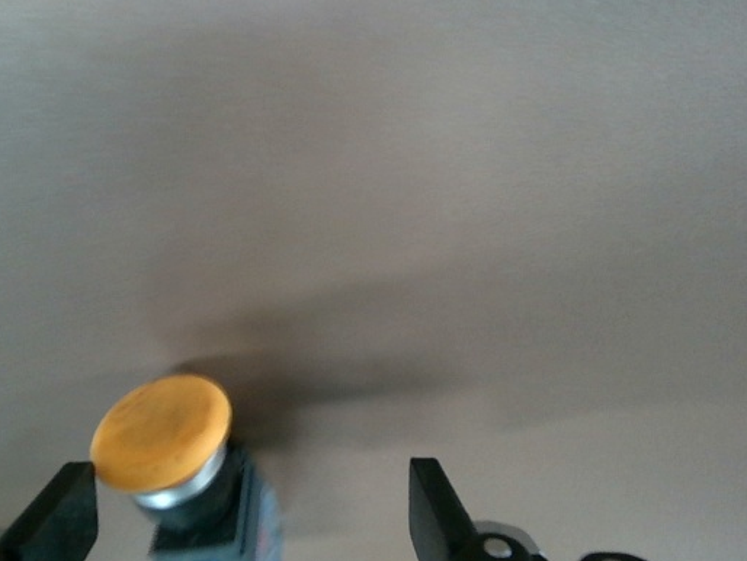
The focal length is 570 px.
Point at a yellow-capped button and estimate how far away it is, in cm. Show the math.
Position in the image: (156, 438)
Opposite edges: (95, 467), (229, 400)
Size in pixels = √((229 − 95)² + (467 − 400)²) = 150 px
Actual size ≈ 4.0 cm
Depth = focal length × actual size ÷ size in pixels = 570 × 4.0 ÷ 150 = 15.2 cm
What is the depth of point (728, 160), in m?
0.139
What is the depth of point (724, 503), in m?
0.185
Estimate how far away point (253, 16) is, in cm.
13.2
